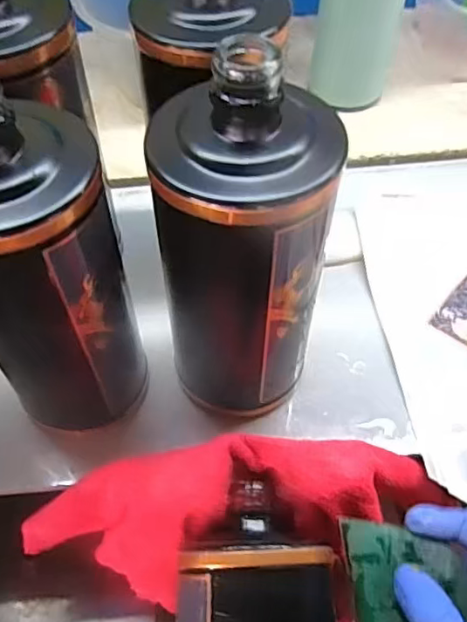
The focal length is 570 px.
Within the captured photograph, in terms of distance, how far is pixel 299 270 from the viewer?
250 mm

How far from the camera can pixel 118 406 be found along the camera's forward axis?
1.057ft

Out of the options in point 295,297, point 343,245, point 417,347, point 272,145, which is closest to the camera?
point 272,145

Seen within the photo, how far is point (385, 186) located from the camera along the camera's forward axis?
0.44 metres

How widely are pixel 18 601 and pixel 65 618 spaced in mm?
37

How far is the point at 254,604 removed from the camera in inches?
9.78

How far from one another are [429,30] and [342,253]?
0.30 m

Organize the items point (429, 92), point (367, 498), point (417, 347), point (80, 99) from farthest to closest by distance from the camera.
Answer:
point (429, 92) > point (417, 347) > point (80, 99) > point (367, 498)

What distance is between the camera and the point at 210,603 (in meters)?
0.25

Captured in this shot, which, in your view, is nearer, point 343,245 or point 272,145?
point 272,145

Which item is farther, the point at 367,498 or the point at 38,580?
the point at 38,580

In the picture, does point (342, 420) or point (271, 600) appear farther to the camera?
point (342, 420)

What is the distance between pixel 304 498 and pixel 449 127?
0.35 m

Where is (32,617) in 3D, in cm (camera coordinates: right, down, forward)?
(-14.0, 21.3, 36.9)

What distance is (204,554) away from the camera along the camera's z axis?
0.27m

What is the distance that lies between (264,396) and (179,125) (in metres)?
0.16

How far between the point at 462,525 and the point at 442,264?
0.647 feet

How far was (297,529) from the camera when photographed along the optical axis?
0.30 metres

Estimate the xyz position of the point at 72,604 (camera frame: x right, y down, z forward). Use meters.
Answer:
(-0.114, 0.208, 0.376)

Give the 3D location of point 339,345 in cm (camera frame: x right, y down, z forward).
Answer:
(6.9, 2.4, 37.0)

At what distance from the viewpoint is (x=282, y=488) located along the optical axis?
0.957 ft

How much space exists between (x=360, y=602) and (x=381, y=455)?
78mm

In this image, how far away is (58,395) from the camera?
0.30 meters
